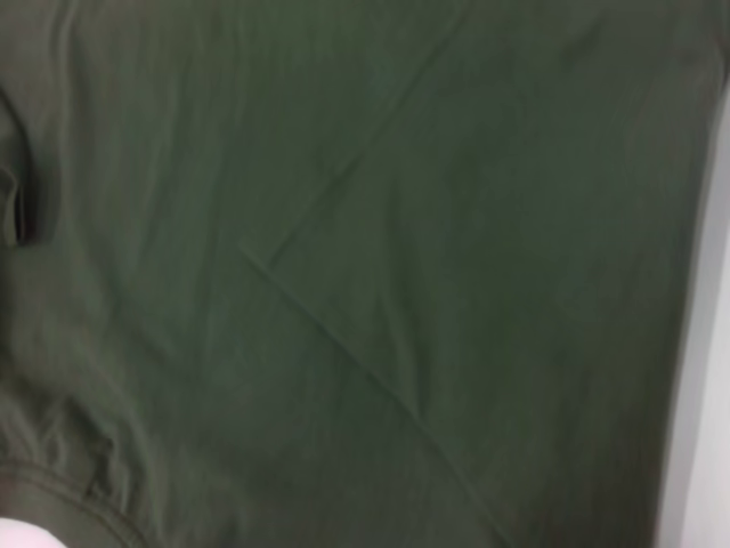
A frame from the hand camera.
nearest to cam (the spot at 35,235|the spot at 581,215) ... spot at 581,215
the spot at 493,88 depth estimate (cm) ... 26.3
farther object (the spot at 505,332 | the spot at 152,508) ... spot at 152,508
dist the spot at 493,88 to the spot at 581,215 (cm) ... 6.3
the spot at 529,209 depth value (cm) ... 24.6
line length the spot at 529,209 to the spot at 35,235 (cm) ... 27.9
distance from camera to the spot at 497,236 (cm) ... 25.0
